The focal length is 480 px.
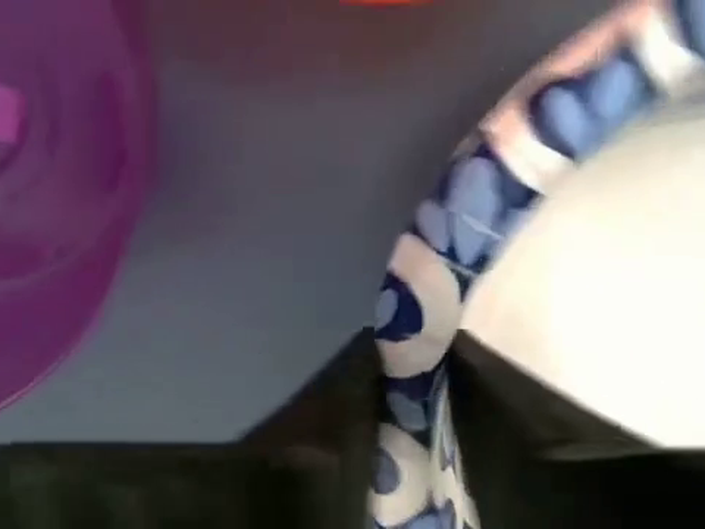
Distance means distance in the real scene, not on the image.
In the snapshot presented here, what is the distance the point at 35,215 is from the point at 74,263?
0.01 metres

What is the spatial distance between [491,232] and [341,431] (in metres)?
0.04

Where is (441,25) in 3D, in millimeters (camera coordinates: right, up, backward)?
(21, 57, -112)

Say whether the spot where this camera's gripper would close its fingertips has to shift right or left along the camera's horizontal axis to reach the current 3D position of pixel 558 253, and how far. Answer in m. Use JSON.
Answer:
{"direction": "right", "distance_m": 0.039}

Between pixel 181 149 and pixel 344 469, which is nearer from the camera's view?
pixel 344 469

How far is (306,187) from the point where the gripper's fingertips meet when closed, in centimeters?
4.9

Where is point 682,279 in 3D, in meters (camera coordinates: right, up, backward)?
(0.091, -0.004, -0.127)

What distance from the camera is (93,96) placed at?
0.371ft

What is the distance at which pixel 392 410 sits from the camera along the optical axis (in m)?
0.09

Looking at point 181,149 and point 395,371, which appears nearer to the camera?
point 395,371

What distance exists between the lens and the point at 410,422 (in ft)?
0.31

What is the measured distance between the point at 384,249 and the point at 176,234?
0.06 m

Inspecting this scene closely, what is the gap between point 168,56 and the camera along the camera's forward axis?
0.364ft

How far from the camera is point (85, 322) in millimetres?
135

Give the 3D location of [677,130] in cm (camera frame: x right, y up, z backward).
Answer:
(7.9, 3.3, -11.2)

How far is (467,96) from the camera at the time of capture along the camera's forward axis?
0.12 m

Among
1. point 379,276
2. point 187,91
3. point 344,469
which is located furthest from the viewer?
point 379,276

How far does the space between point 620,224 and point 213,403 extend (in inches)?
4.96

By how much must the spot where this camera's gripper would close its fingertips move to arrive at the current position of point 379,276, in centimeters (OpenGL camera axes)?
(-0.6, 1.6, -2.7)

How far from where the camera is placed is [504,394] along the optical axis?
0.236 feet

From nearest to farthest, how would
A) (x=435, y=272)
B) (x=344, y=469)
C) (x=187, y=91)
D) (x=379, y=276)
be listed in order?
(x=344, y=469), (x=435, y=272), (x=187, y=91), (x=379, y=276)

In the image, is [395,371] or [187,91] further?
[187,91]

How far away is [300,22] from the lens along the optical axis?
11.1cm

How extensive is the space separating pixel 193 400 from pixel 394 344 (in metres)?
0.08

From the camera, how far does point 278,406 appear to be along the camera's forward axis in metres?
0.15

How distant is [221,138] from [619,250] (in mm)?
106

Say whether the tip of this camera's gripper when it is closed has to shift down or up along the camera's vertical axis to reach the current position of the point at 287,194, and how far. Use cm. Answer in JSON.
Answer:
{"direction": "up", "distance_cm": 3.7}
